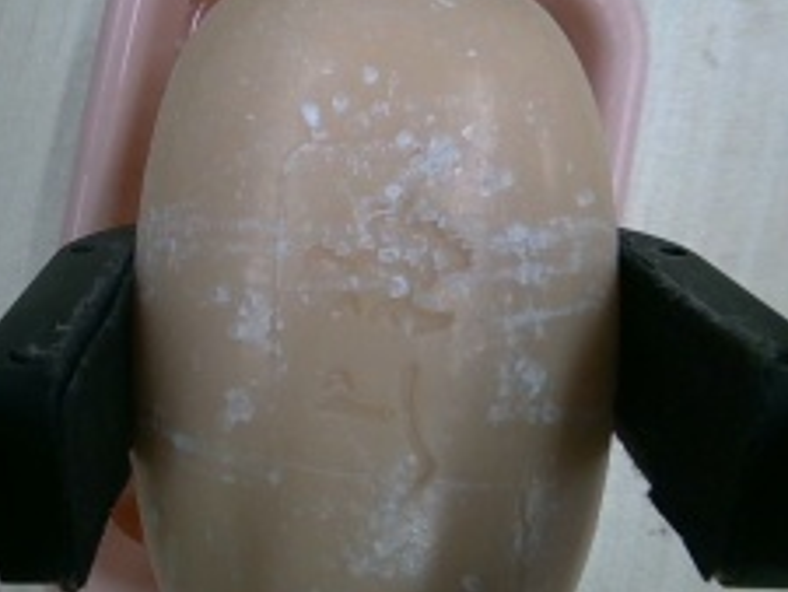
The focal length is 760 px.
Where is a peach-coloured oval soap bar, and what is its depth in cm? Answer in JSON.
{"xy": [376, 229], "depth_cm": 7.5}
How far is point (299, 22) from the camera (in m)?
0.080
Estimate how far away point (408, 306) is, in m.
0.074
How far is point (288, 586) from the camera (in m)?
0.074
